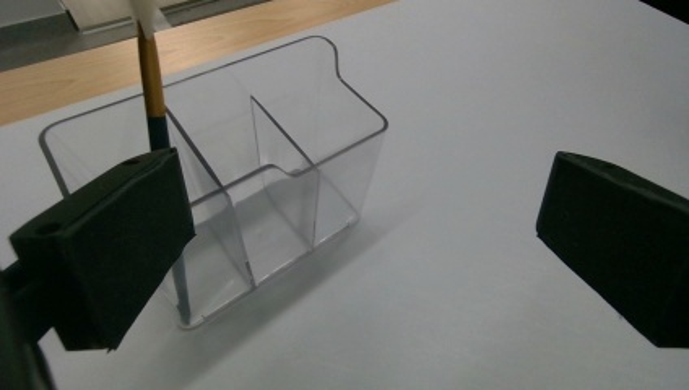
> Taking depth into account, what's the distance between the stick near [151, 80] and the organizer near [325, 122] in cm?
10 cm
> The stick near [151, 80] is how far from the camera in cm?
14 cm
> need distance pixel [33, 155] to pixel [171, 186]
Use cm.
24 cm
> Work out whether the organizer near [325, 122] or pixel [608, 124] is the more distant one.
pixel [608, 124]
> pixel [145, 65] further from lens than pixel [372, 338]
no
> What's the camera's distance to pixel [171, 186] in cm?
8 cm
